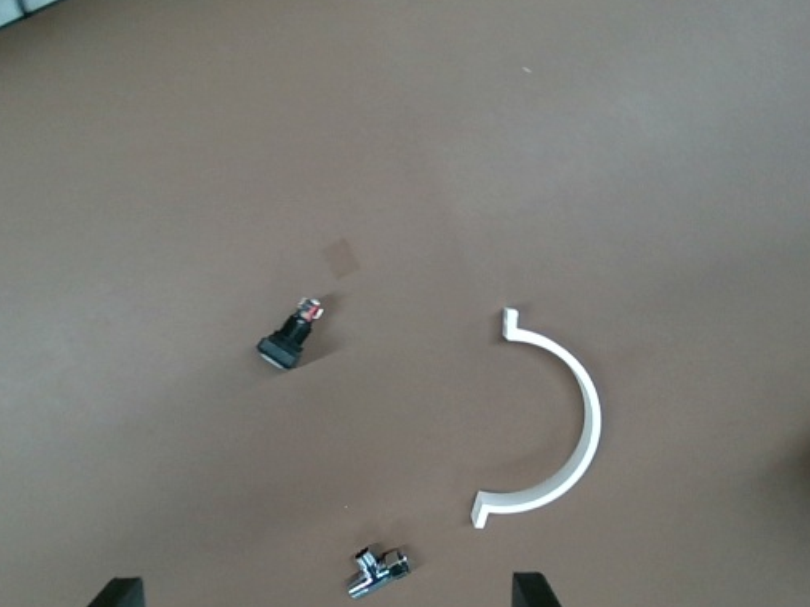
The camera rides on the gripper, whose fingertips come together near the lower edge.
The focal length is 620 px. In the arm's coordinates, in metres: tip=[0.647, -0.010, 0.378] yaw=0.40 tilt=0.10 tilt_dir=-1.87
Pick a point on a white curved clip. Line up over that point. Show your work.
White curved clip: pixel (521, 500)
Where the gripper would land: (389, 352)
Gap right in the picture ≈ 0.115 m
Gap up in the picture ≈ -0.129 m
Picture right, in the arm's axes = (cos(yaw), sin(yaw)) = (cos(0.40), sin(0.40)) = (0.921, 0.389)
Picture up, in the arm's axes = (-sin(yaw), cos(yaw)) = (-0.389, 0.921)
Move = gap right * picture right + gap up * picture up = 0.115 * (0.921, 0.389) + (-0.129) * (-0.389, 0.921) = (0.156, -0.074) m
New position = tip + move = (0.647, -0.010) + (0.156, -0.074) = (0.803, -0.084) m
Distance to move = sqrt(0.156^2 + (-0.074)^2) = 0.173 m
Lined up before the move (within 0.02 m)? 0.173 >= 0.02, so no
